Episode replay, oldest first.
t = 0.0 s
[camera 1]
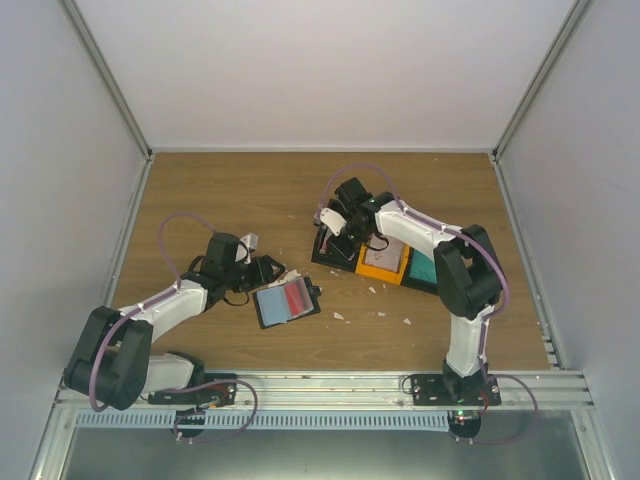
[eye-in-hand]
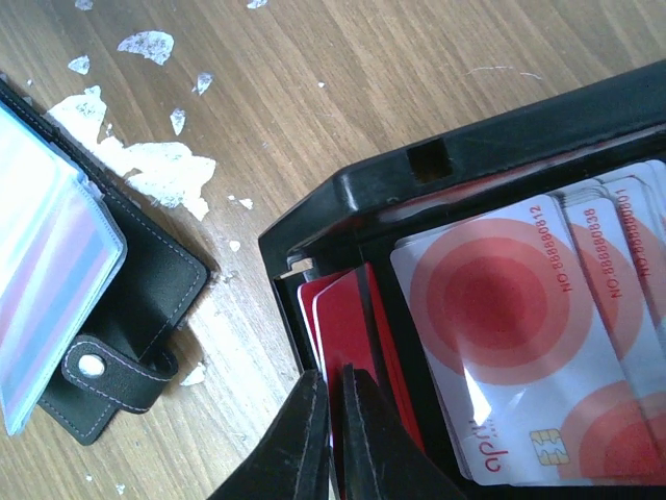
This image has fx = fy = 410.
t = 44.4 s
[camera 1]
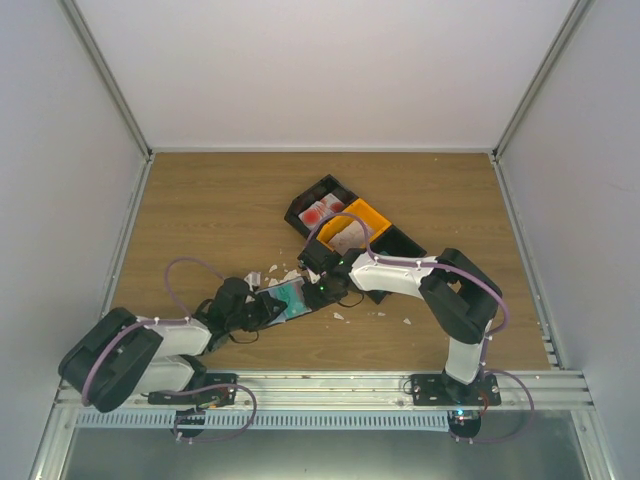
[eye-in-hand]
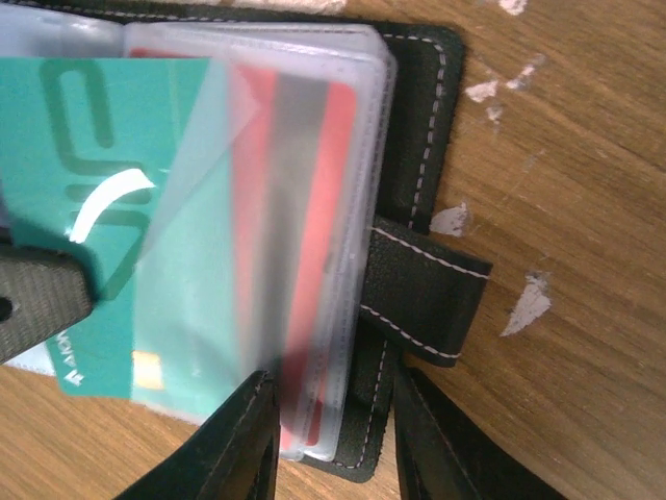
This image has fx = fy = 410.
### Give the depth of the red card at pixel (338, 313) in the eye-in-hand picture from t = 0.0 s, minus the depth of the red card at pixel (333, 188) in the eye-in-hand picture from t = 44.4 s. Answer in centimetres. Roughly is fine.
2 centimeters

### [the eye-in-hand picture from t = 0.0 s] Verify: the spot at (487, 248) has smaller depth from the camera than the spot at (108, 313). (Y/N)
Y

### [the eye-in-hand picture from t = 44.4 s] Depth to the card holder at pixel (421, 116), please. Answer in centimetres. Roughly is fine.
8 centimeters

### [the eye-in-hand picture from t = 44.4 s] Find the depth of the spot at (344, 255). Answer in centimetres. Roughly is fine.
8 centimeters

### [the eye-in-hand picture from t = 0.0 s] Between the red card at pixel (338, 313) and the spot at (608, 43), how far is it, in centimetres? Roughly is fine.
13 centimeters

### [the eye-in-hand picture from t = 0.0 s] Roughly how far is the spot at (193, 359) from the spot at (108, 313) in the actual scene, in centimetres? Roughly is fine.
4 centimeters

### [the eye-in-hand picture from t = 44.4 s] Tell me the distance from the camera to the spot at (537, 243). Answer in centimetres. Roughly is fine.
8 centimeters

